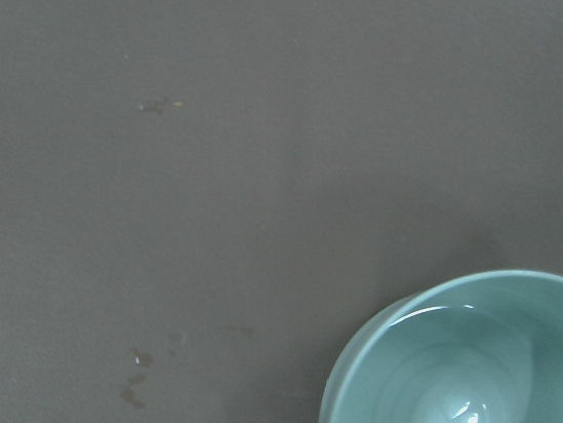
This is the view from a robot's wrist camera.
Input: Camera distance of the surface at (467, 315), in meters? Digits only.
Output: 0.184
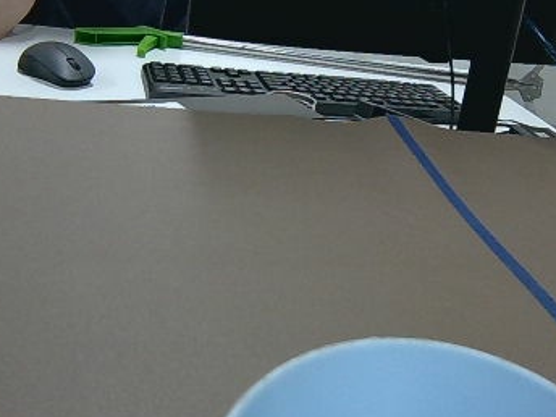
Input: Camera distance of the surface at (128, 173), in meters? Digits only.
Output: 0.456
